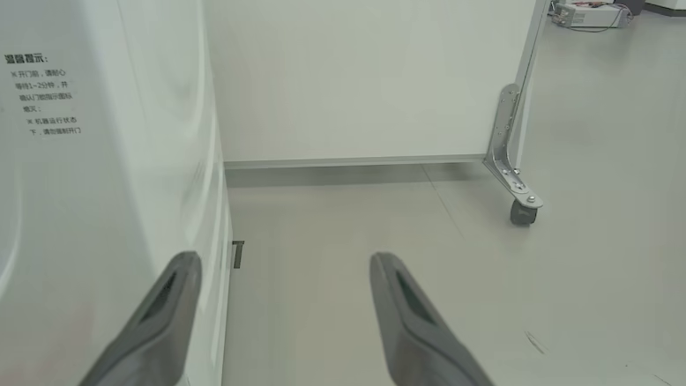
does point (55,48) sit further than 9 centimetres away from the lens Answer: yep
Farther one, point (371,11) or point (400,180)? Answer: point (400,180)
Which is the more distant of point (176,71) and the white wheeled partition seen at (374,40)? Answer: white wheeled partition seen at (374,40)
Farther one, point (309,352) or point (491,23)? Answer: point (491,23)
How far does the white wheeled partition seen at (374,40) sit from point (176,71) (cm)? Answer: 55
